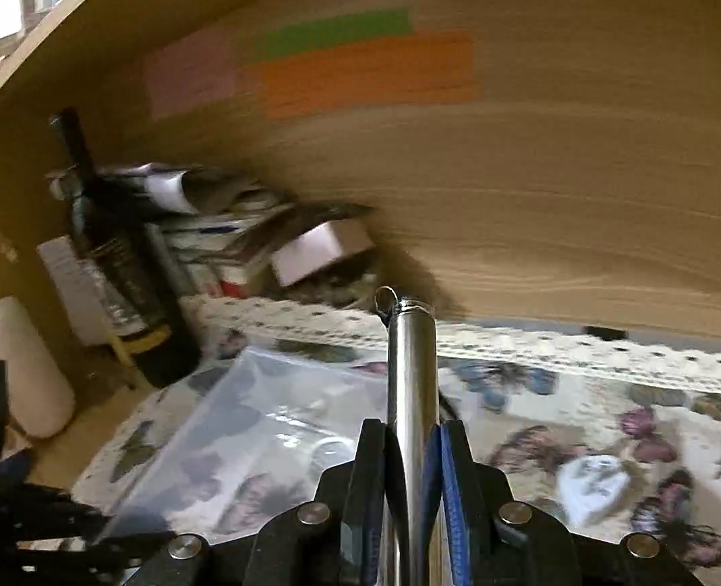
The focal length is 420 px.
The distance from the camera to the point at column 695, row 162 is 24 centimeters.
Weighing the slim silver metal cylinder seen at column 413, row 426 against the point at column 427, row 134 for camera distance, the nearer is the slim silver metal cylinder seen at column 413, row 426.
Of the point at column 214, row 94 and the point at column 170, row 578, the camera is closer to the point at column 170, row 578.
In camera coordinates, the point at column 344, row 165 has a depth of 39 centimeters.
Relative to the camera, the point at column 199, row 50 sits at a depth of 37 centimeters.
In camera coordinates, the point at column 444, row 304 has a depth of 42 centimeters.
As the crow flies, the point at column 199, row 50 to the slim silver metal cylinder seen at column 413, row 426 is 45 centimeters.
